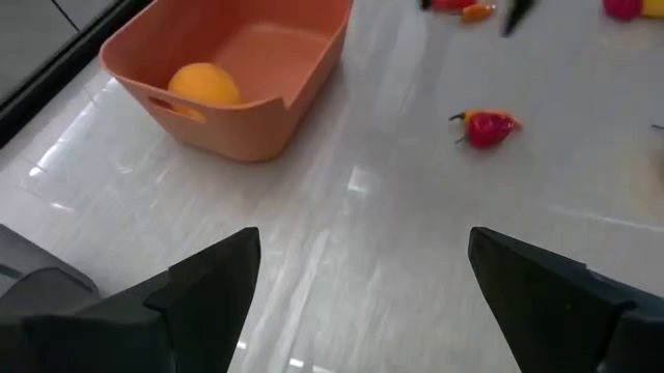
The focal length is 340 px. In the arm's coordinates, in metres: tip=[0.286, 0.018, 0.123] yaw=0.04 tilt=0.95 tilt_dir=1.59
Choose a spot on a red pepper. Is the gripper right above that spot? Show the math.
Red pepper: at (490, 125)
Where the gripper would land: (348, 332)
Offset right in the picture ≈ 0.120 m
Offset up in the picture ≈ 0.154 m
Picture right, in the arm's axes = (cos(yaw), sin(yaw)) = (cos(0.04), sin(0.04)) = (0.999, 0.040)
Picture up, in the arm's axes = (-sin(yaw), cos(yaw)) = (-0.040, 0.999)
Move = offset right × picture right + offset up × picture up = 0.120 × (0.999, 0.040) + 0.154 × (-0.040, 0.999) = (0.114, 0.159) m
Target = tip + move = (0.286, 0.018) + (0.114, 0.159) = (0.400, 0.177) m
Distance to move = √(0.114² + 0.159²) = 0.196 m
Lined up (within 0.02 m)? 0.196 ≥ 0.02, so no
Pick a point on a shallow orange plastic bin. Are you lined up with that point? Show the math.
Shallow orange plastic bin: at (271, 40)
Where the gripper would land: (348, 332)
Offset right in the picture ≈ -0.077 m
Offset up in the picture ≈ 0.295 m
Picture right, in the arm's axes = (cos(yaw), sin(yaw)) = (cos(0.04), sin(0.04)) = (0.999, 0.040)
Picture up, in the arm's axes = (-sin(yaw), cos(yaw)) = (-0.040, 0.999)
Move = offset right × picture right + offset up × picture up = -0.077 × (0.999, 0.040) + 0.295 × (-0.040, 0.999) = (-0.089, 0.292) m
Target = tip + move = (0.286, 0.018) + (-0.089, 0.292) = (0.197, 0.310) m
Distance to move = √((-0.089)² + 0.292²) = 0.305 m
Lined up (within 0.02 m)? 0.305 ≥ 0.02, so no
